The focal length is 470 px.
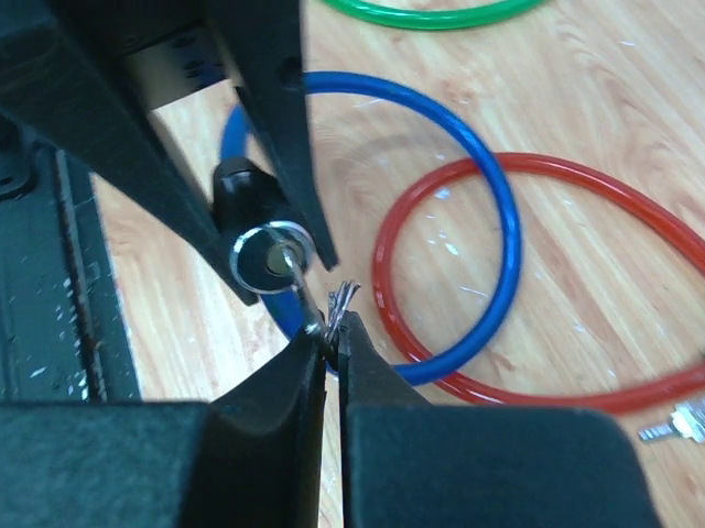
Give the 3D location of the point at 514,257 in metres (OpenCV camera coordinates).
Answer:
(0.098, -0.004, 0.284)

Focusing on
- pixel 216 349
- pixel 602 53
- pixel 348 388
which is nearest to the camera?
pixel 348 388

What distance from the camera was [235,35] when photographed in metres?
0.102

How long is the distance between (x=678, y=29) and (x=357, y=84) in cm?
26.0

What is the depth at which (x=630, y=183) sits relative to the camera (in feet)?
1.017

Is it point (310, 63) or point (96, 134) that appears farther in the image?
point (310, 63)

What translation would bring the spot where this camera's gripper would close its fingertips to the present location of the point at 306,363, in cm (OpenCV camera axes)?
(-0.5, 0.2, -5.1)

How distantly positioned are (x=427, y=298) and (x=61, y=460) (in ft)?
0.882

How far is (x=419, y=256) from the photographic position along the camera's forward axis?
0.303 meters

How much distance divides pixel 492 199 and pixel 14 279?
32.7 cm

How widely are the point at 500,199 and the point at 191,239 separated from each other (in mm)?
213

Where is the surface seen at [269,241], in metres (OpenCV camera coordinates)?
(-0.023, -0.006, 0.133)

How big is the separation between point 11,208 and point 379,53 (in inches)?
11.75

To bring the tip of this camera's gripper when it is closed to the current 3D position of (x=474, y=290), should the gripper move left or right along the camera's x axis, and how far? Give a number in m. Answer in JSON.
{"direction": "right", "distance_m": 0.080}

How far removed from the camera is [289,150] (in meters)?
0.134

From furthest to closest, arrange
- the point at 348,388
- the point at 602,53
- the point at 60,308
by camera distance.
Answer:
the point at 602,53, the point at 60,308, the point at 348,388

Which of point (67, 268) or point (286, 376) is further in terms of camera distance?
point (67, 268)

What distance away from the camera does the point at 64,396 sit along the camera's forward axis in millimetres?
289

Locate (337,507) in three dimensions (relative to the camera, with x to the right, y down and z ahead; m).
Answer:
(-0.002, 0.032, 0.061)

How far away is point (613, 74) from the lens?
34.4cm

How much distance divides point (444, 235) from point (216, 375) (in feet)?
0.547

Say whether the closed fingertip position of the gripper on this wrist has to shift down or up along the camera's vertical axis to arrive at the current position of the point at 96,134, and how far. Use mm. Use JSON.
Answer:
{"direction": "up", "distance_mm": 48}

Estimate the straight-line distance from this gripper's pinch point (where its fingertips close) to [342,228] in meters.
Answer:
0.172

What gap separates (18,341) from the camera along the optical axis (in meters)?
0.304

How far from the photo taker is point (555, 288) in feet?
0.942

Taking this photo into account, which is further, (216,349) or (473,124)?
(473,124)

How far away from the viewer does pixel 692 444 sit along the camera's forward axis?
248mm
